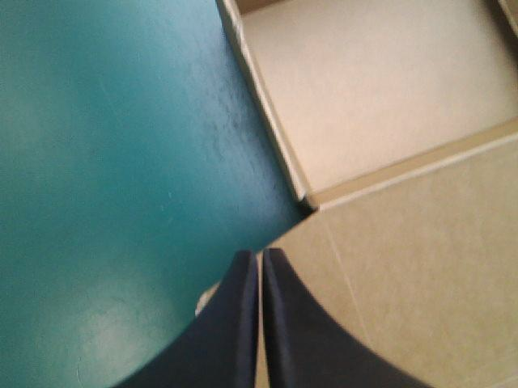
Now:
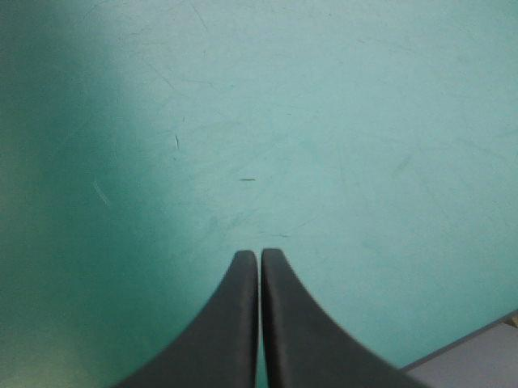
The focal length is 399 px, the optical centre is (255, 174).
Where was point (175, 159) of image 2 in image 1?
out of view
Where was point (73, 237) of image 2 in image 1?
out of view
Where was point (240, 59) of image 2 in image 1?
hidden
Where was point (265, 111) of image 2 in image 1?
hidden
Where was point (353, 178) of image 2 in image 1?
out of view
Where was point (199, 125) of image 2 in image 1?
hidden
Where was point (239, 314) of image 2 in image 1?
on the gripper
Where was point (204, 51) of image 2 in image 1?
hidden
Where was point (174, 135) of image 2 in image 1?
hidden
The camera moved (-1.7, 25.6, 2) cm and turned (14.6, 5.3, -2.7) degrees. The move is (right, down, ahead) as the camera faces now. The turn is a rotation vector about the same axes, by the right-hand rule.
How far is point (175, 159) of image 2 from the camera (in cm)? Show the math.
Match in image 1: out of view, so can't triangulate
Depth ~ 24.6 cm
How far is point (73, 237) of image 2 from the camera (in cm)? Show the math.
Match in image 1: out of view, so can't triangulate
Depth ~ 22.6 cm
